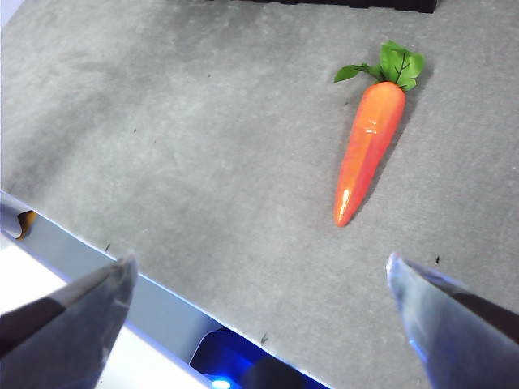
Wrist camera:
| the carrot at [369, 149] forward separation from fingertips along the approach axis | 20.5 centimeters. |
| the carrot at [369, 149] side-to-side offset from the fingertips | Right 9.3 centimeters. |
